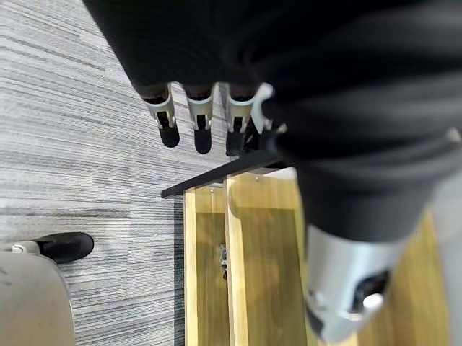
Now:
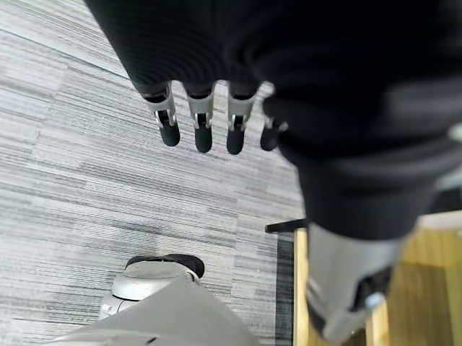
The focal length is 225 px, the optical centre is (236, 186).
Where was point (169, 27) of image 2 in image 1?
on the gripper
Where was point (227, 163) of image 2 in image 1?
[113, 129]
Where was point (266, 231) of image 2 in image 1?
[162, 196]
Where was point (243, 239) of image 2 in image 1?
[138, 207]
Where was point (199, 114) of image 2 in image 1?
on the gripper
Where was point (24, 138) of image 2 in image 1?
out of view
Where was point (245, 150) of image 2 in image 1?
[134, 114]
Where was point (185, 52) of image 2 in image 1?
on the gripper
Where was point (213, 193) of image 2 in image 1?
[97, 163]
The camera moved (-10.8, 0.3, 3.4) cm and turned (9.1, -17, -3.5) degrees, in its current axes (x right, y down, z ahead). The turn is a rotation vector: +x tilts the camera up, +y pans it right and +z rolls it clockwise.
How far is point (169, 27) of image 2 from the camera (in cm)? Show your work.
In image 1: it moves with the camera, so can't triangulate
Depth ≈ 6.1 cm
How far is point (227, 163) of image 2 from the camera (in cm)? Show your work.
In image 1: (113, 129)
Lens distortion: small
Without the rotation = (113, 129) rotated by (-9.1, 17, 3.5) degrees = (194, 165)
Parallax in x = 194 - 227 = -33 px
Pixels from centre = 194 - 236 = -42 px
Depth = (focal length · move right - pixels from centre · move ahead) / parallax = (225 · (-10.8) - (-42) · 3.4) / (-33) = (-2430 - (-142.8)) / (-33) = -2287.2 / (-33) = 69.3 cm
